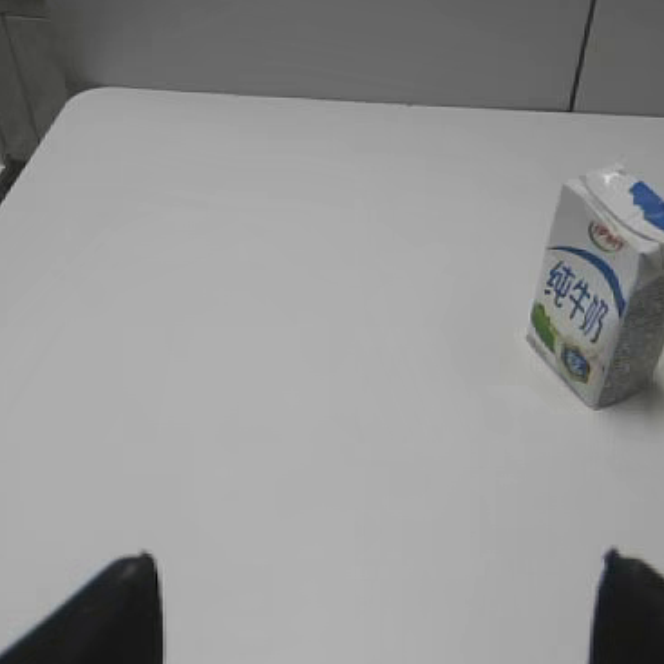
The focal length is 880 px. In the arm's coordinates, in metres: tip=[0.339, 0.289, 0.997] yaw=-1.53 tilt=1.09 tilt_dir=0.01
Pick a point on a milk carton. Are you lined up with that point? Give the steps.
Milk carton: pixel (608, 288)
Where the gripper would land, going straight down: below the image
Error right in the image ~ 0.128 m
Error up in the image ~ 0.274 m
Image right, in the arm's axes = (cos(yaw), sin(yaw)) = (cos(-1.53), sin(-1.53)) = (0.041, -0.999)
Image up, in the arm's axes = (-sin(yaw), cos(yaw)) = (0.999, 0.041)
Move = error right * image right + error up * image up = 0.128 * (0.041, -0.999) + 0.274 * (0.999, 0.041) = (0.279, -0.117) m
Target = tip + move = (0.339, 0.289) + (0.279, -0.117) = (0.618, 0.172) m
Distance to move = sqrt(0.279**2 + (-0.117)**2) = 0.303 m
Lined up (within 0.02 m)? 0.303 >= 0.02, so no
